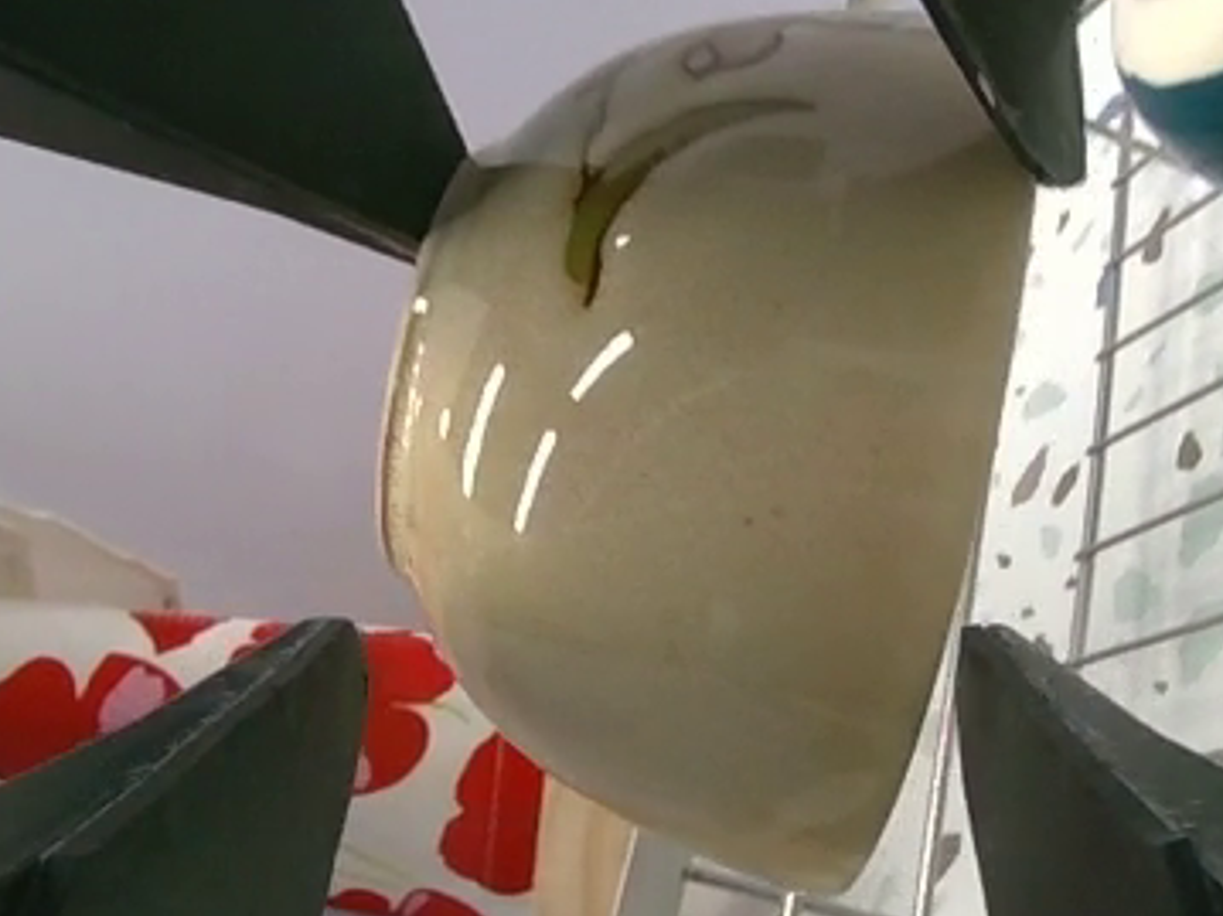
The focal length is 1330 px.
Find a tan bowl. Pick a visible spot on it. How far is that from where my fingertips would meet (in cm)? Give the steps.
Where the fingertips would meet: at (663, 649), depth ≈ 14.8 cm
Tan bowl: at (696, 383), depth ≈ 12.6 cm
Ahead = object depth − fingertip depth = 12.6 − 14.8 = -2.2 cm
Right of the fingertips ≈ 0.4 cm
Down from the fingertips ≈ -2.9 cm
Straight-line distance = √(ahead² + right² + down²) = √((-2.2)² + 0.4² + (-2.9)²) = 3.7 cm
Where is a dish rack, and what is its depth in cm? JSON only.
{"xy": [1142, 624], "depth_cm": 33.5}
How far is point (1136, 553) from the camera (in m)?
0.350
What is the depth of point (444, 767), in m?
0.356
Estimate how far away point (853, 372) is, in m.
0.122
